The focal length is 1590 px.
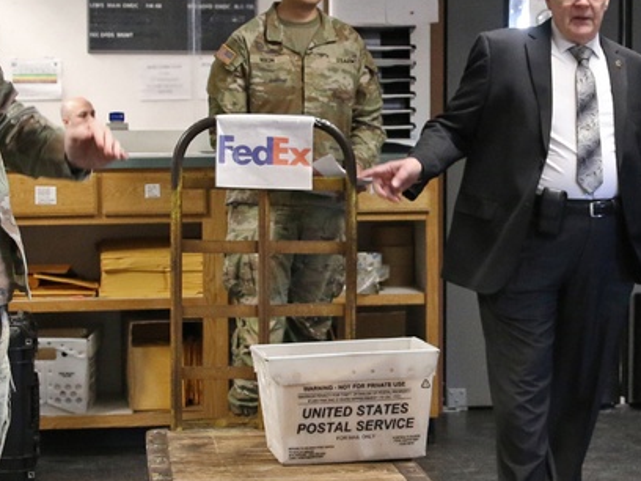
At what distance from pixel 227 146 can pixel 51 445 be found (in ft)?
7.15

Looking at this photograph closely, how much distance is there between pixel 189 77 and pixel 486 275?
8.29ft

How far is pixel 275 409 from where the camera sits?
12.3ft

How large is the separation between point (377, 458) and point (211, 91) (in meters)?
2.19

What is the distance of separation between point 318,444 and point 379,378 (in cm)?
22

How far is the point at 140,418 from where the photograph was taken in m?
6.02

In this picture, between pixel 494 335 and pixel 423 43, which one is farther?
pixel 423 43

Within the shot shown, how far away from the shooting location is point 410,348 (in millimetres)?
3961

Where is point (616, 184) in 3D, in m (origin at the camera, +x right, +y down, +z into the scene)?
(0.81, -0.15, 4.31)

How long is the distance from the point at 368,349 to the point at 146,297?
7.13 ft

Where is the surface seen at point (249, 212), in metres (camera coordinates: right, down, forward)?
(-0.24, -0.09, 5.52)

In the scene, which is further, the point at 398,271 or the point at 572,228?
the point at 398,271

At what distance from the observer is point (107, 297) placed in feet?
19.7

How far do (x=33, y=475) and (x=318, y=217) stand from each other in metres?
1.29

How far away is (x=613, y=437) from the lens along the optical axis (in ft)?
19.8

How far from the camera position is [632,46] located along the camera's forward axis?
261 inches

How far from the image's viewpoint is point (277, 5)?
5.68 m

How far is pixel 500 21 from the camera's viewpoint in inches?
260

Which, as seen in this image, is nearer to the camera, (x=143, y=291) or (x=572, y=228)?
(x=572, y=228)

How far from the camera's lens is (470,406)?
672 centimetres

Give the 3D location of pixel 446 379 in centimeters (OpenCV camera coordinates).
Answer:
(53, 59, 668)
